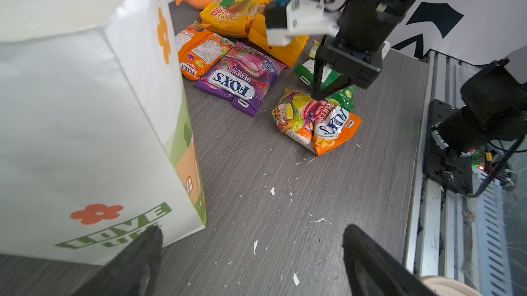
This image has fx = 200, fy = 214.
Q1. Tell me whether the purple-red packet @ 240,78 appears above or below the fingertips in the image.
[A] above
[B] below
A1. [A] above

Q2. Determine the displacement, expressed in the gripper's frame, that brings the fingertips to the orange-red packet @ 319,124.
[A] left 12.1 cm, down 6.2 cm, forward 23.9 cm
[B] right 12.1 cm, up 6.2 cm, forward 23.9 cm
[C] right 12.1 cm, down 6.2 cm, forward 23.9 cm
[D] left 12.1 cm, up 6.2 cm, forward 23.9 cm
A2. [C] right 12.1 cm, down 6.2 cm, forward 23.9 cm

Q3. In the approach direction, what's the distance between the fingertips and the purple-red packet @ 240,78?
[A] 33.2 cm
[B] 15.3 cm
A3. [A] 33.2 cm

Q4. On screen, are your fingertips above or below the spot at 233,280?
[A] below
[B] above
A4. [B] above

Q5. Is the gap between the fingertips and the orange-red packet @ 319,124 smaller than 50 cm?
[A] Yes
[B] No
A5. [A] Yes

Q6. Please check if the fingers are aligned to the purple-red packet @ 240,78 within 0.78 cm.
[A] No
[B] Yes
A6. [A] No

